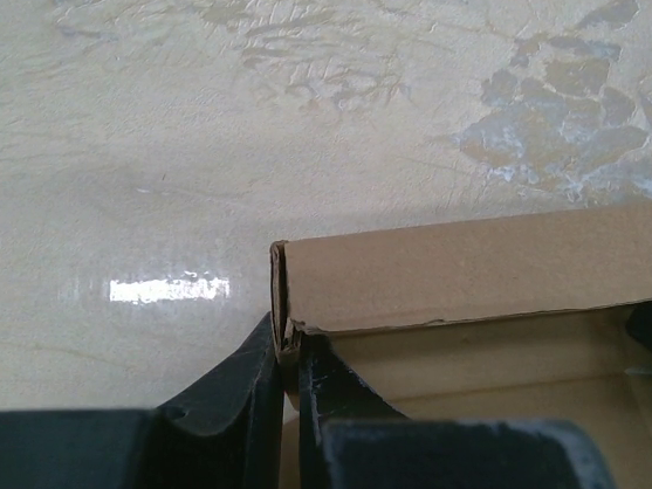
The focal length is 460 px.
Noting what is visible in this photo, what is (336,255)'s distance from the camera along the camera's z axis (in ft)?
0.339

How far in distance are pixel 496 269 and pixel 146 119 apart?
0.157m

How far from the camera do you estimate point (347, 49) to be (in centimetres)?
20.3

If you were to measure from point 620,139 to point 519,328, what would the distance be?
0.318ft

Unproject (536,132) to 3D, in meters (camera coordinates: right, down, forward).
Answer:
(0.091, -0.048, 0.197)

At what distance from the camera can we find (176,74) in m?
0.198

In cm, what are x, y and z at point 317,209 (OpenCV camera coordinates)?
(-0.3, -1.4, 18.6)

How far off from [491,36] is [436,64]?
30 mm

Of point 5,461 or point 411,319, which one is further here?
point 411,319

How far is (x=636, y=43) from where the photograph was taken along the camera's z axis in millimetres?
209

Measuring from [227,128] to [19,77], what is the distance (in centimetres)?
9.5

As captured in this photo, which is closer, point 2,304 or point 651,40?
point 2,304

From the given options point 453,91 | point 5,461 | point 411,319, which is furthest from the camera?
point 453,91

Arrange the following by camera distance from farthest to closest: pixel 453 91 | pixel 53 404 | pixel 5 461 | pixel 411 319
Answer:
pixel 453 91 → pixel 53 404 → pixel 411 319 → pixel 5 461

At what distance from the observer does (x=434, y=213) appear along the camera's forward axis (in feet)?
0.616

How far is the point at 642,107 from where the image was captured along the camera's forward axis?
20.2cm

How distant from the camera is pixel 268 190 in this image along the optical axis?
188 millimetres

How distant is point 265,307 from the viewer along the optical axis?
177mm

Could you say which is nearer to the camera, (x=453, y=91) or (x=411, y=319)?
(x=411, y=319)

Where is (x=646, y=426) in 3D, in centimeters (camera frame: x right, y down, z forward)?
(11.7, 6.6, 16.5)

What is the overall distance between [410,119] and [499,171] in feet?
0.142

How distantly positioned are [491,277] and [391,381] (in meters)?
0.081

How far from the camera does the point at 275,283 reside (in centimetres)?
10.3
